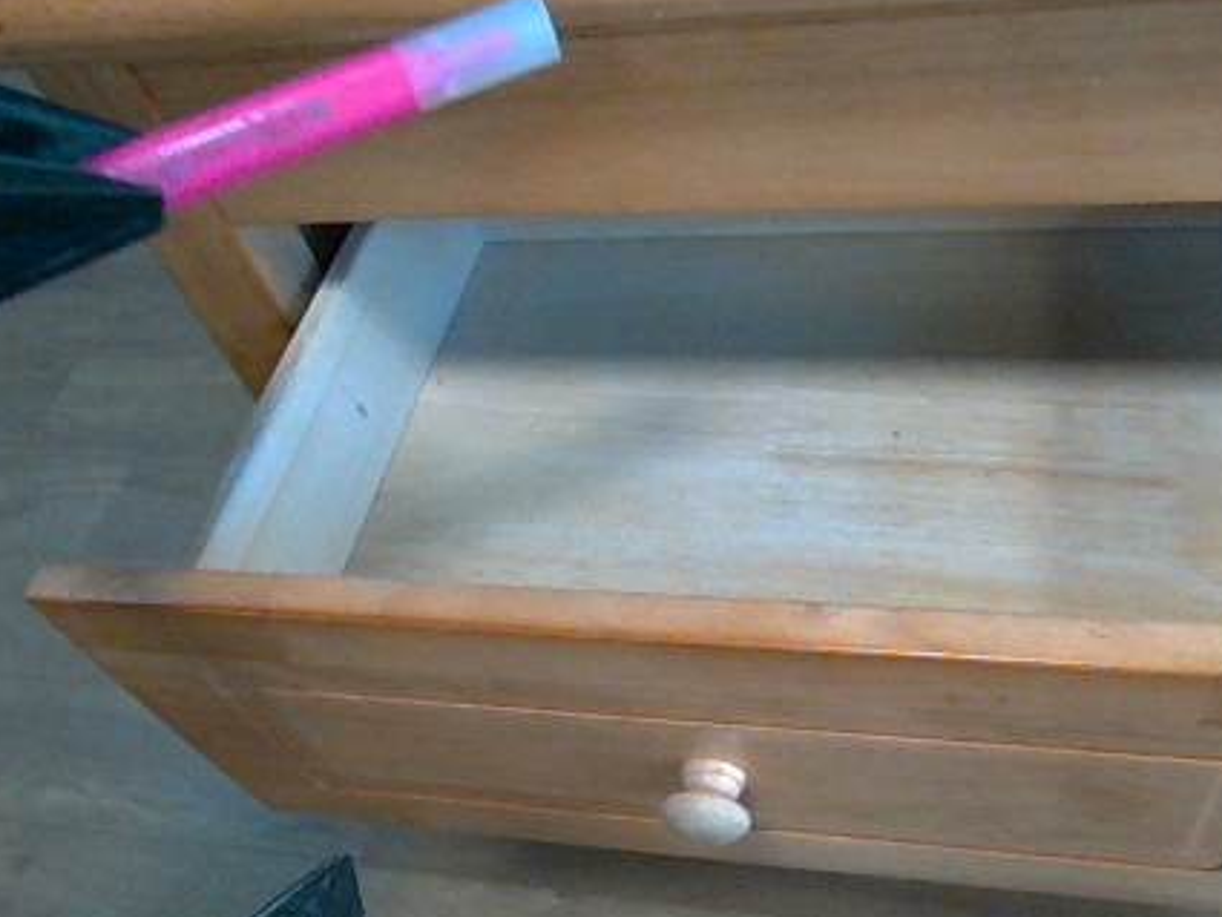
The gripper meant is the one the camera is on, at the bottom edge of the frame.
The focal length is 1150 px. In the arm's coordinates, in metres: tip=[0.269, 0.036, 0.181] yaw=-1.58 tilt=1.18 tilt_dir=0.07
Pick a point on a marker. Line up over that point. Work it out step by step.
Marker: at (314, 113)
Going straight down, the gripper lands: below the picture
Error right in the picture ≈ -0.088 m
Error up in the picture ≈ 0.165 m
Picture right, in the arm's axes = (cos(yaw), sin(yaw)) = (cos(-1.58), sin(-1.58)) = (-0.009, -1.000)
Picture up, in the arm's axes = (-sin(yaw), cos(yaw)) = (1.000, -0.009)
Move = error right * picture right + error up * picture up = -0.088 * (-0.009, -1.000) + 0.165 * (1.000, -0.009) = (0.166, 0.087) m
Target = tip + move = (0.269, 0.036) + (0.166, 0.087) = (0.435, 0.123) m
Distance to move = sqrt(0.166^2 + 0.087^2) = 0.187 m
Already lined up (within 0.02 m)? 0.187 >= 0.02, so no
